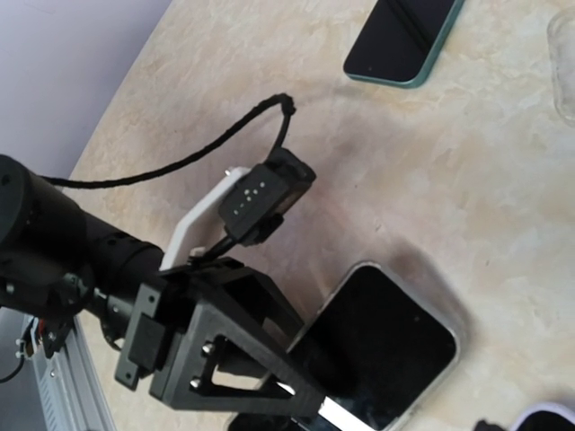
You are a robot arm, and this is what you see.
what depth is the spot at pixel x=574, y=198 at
204 mm, roughly.
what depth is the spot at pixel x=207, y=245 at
254 mm, roughly.
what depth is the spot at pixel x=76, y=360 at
495 mm, roughly.
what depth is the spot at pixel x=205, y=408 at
223 mm, roughly.
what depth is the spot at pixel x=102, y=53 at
697 mm, roughly.
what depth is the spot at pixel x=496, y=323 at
212 mm, roughly.
